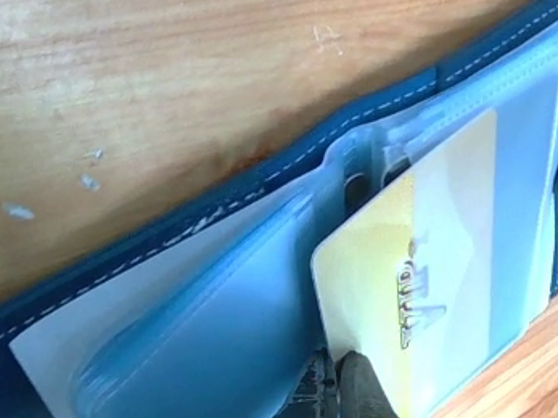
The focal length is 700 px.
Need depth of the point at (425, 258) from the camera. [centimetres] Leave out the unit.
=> 15.2
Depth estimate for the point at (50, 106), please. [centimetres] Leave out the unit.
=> 10.2
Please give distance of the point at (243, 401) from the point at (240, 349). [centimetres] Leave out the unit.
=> 1.3
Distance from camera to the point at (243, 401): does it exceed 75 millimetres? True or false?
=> True.
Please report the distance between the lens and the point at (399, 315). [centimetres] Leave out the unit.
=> 15.3
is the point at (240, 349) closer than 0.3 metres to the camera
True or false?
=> True.
